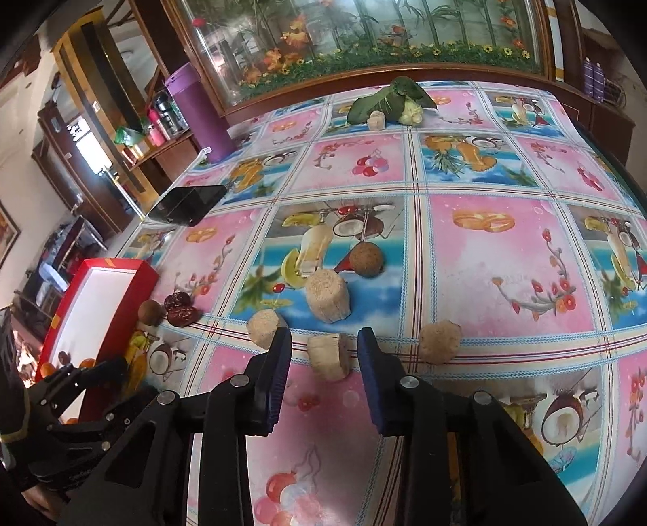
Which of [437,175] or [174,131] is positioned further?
[174,131]

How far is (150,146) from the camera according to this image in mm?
1401

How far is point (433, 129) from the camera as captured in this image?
27.5cm

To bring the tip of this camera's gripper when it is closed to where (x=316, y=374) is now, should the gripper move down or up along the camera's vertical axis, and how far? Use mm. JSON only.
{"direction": "down", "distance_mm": 23}

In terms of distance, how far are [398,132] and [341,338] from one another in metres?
0.29

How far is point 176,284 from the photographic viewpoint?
0.23 meters

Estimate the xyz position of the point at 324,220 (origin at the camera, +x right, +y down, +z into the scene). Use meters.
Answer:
(0.003, -0.043, 0.213)

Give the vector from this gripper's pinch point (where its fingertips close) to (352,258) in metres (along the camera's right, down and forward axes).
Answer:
(0.019, -0.044, 0.028)

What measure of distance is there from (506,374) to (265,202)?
0.865 ft

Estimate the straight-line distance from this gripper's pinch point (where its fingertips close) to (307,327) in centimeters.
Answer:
2.7

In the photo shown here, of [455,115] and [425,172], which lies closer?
[425,172]

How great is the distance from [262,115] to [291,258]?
485 millimetres

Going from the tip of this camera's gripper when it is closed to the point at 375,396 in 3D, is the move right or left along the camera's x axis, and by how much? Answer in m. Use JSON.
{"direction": "right", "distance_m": 0.017}

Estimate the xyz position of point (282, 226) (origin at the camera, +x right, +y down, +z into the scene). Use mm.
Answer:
(-36, -40, 226)

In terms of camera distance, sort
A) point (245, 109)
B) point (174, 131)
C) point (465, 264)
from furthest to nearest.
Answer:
point (174, 131), point (245, 109), point (465, 264)

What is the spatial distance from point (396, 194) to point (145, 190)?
232.2 cm

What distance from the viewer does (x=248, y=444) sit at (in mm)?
115

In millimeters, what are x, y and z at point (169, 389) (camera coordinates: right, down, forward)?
(-119, 93, 151)

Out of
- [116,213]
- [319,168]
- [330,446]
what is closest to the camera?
[330,446]

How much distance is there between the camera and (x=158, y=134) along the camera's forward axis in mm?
1285

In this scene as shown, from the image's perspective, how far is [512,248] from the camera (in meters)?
0.14

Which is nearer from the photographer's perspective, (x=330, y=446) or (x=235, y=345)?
(x=330, y=446)

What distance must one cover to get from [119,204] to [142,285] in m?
3.83

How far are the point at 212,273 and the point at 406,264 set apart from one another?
169 millimetres

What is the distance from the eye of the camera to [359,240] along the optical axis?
0.614ft

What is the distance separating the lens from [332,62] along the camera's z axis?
2.943 ft

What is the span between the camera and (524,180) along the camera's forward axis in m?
0.17
